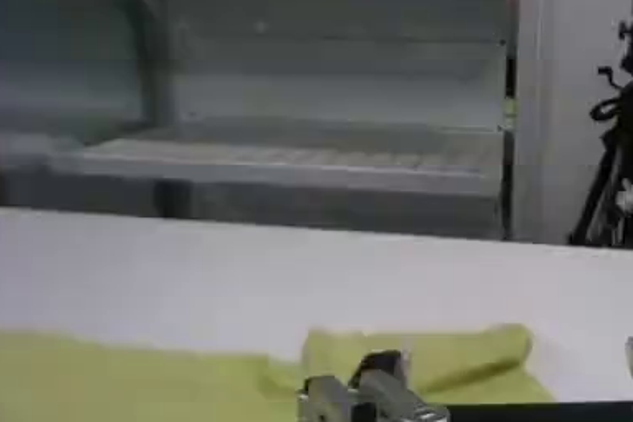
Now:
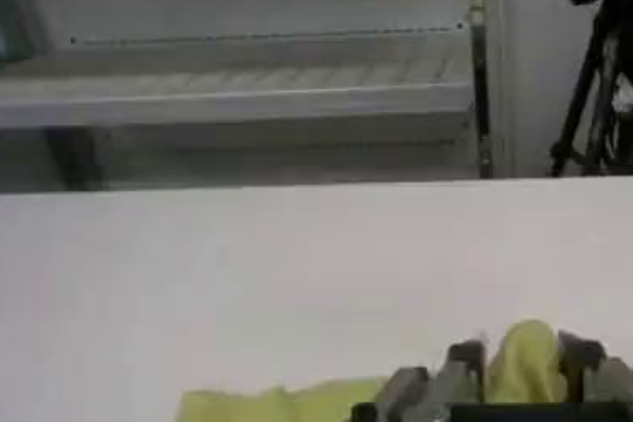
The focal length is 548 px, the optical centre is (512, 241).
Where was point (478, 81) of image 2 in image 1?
[506, 174]
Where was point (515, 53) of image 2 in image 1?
[544, 154]
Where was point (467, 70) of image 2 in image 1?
[498, 164]
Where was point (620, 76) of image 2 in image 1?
[625, 181]
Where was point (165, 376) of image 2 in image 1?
[293, 320]
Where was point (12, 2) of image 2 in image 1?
[156, 83]
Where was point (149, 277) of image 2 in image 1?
[278, 273]
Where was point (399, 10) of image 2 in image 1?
[452, 113]
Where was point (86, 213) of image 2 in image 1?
[233, 234]
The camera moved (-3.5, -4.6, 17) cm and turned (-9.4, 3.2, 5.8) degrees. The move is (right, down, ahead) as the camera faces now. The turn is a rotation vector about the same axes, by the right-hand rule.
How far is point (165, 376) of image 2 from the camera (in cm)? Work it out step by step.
Match in image 1: (293, 320)
Lens distortion: small
Without the rotation = (293, 320) rotated by (9.4, -3.2, -5.8) degrees = (265, 254)
Parallax in y = 254 − 376 = -122 px
Pixels from centre = 254 − 241 = 13 px
Depth = (focal length × move down − pixels from centre × move ahead) / parallax = (548 × (-4.6) − 13 × 17) / (-122) = (-2520.8 − 221) / (-122) = -2741.8 / (-122) = 22.5 cm
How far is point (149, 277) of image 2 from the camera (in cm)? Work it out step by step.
Match in image 1: (278, 273)
Lens distortion: small
Without the rotation = (278, 273) rotated by (9.4, -3.2, -5.8) degrees = (241, 208)
Parallax in x = 241 − 149 = 92 px
Pixels from centre = 241 − 512 = -271 px
Depth = (focal length × move right − pixels from centre × move ahead) / parallax = (548 × (-3.5) − (-271) × 17) / 92 = (-1918 − (-4607)) / 92 = 2689 / 92 = 29.2 cm
